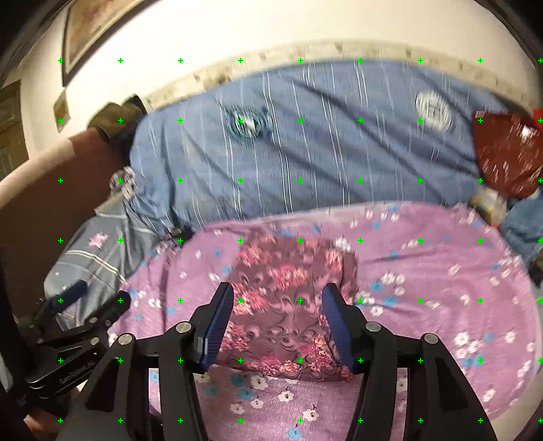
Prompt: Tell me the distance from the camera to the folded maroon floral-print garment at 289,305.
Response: Approximately 0.305 m.

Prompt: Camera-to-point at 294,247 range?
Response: Roughly 0.415 m.

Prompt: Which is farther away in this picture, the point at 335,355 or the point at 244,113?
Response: The farther one is the point at 244,113.

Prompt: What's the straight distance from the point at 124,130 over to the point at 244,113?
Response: Roughly 0.587 m.

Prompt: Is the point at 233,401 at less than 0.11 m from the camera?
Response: No

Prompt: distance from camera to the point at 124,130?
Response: Estimated at 0.644 m.

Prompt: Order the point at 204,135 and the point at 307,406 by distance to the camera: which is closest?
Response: Pretty sure it's the point at 307,406.

